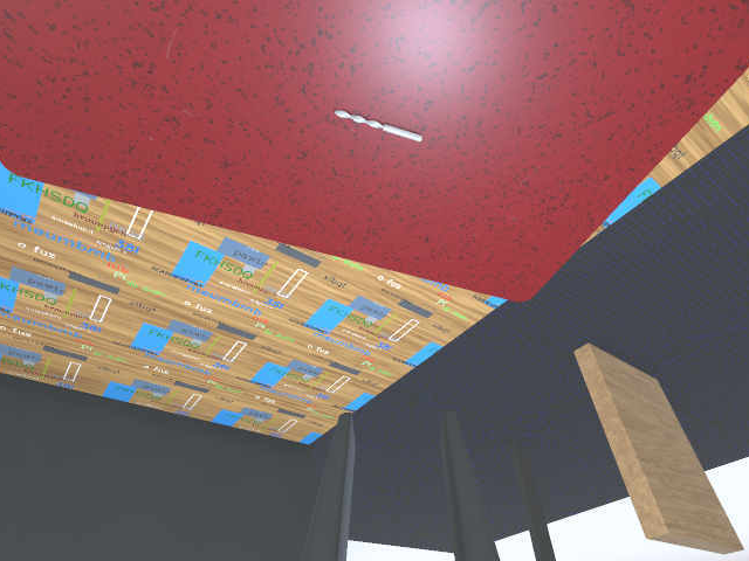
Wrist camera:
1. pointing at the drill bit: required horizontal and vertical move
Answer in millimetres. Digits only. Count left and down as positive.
[+12, -8]
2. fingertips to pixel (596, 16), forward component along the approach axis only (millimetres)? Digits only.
288
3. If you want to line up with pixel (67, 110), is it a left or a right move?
left
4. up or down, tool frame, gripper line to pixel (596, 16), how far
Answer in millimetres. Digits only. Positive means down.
-83
